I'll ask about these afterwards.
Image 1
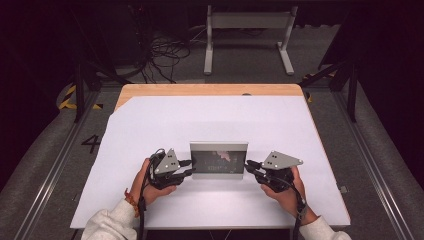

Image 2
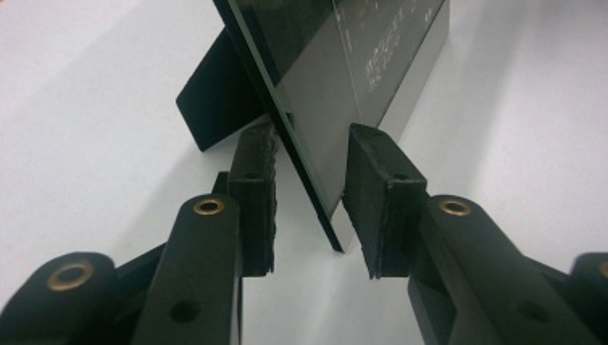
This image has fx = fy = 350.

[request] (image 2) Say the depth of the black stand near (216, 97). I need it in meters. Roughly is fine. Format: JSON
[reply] {"estimate_m": 0.17}
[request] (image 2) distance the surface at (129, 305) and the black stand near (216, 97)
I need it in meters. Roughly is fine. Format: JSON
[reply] {"estimate_m": 0.13}
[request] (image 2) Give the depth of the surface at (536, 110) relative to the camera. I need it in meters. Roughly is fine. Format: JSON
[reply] {"estimate_m": 0.19}
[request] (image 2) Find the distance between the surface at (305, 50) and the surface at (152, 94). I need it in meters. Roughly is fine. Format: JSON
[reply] {"estimate_m": 0.16}
